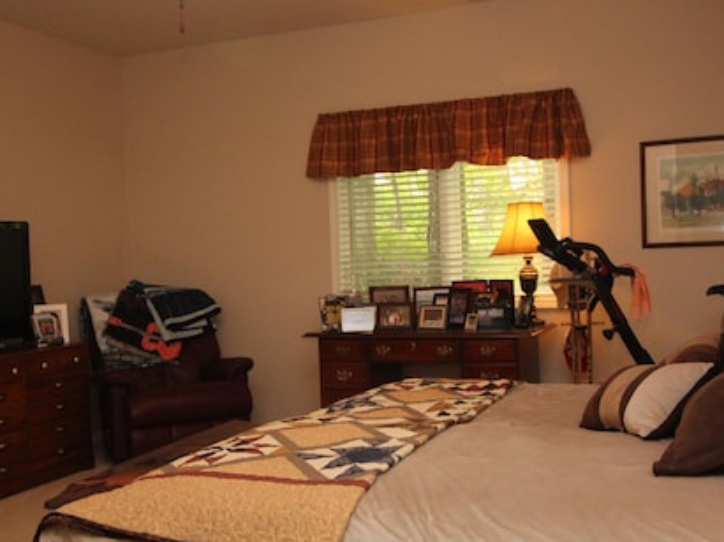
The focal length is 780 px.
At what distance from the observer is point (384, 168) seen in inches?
200

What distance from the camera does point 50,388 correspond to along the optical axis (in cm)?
459

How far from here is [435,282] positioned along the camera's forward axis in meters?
5.15

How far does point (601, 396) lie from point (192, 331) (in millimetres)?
3453

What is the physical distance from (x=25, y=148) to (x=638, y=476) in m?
4.53

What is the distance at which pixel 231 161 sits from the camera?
5599mm

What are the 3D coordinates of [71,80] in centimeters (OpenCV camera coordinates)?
(-204, -134, 547)

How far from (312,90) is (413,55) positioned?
0.73 metres

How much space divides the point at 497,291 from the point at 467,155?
877 mm

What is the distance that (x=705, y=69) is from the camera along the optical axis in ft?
14.6

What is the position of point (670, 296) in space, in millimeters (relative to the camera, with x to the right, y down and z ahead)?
(1784, 150, 4541)

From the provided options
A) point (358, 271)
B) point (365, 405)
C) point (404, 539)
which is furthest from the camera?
point (358, 271)

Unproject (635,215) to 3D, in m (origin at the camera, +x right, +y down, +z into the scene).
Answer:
(1.60, -0.32, 4.62)

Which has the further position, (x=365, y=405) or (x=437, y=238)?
(x=437, y=238)

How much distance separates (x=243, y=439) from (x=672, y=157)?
328 centimetres

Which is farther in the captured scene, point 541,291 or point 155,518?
point 541,291

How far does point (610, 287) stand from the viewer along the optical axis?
13.4 feet

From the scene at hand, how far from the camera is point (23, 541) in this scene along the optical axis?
351cm

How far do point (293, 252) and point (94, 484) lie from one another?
3.36 metres

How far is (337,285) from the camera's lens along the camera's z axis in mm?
5354

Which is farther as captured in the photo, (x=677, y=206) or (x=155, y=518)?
(x=677, y=206)

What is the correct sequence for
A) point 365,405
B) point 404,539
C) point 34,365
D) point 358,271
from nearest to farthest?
point 404,539, point 365,405, point 34,365, point 358,271

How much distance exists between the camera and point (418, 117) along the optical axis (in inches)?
197
